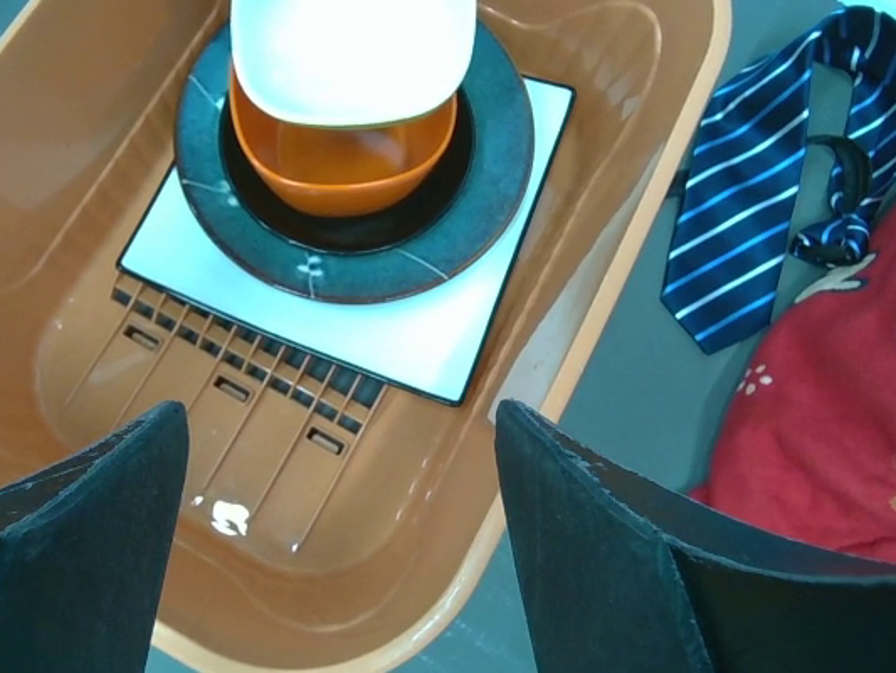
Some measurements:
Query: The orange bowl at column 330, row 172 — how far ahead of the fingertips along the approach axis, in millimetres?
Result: 203 millimetres
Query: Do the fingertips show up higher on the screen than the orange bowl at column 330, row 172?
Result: no
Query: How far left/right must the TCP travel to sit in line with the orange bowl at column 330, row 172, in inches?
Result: 0.4 inches to the left
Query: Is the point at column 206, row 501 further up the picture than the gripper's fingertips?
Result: no
